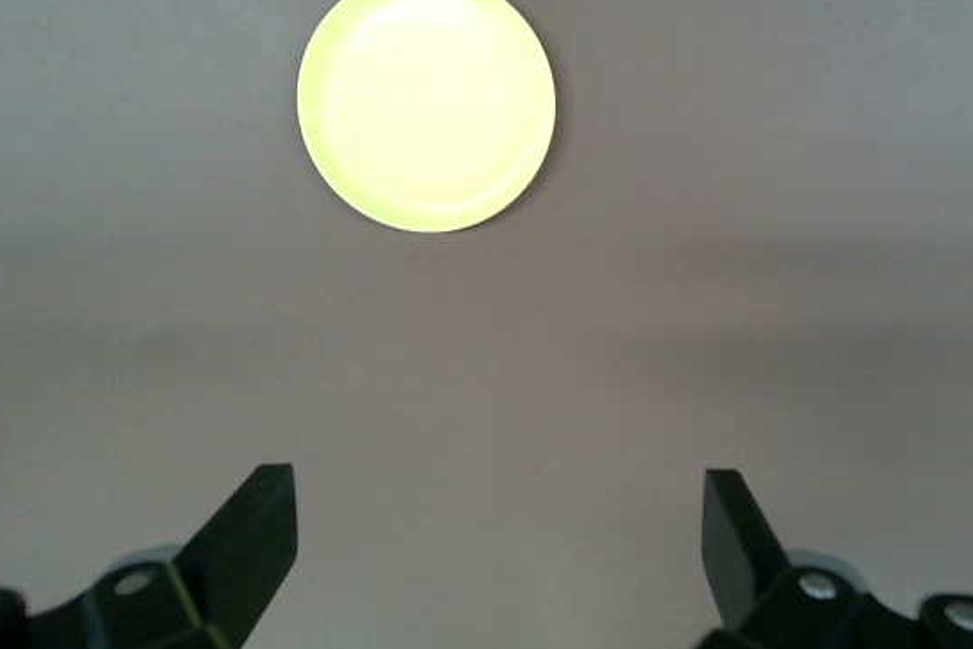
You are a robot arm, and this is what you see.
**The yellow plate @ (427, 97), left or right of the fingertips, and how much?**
left by 7.8 cm

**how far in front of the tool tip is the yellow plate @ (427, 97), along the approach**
about 36.1 cm

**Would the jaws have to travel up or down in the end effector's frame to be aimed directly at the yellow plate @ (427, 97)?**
up

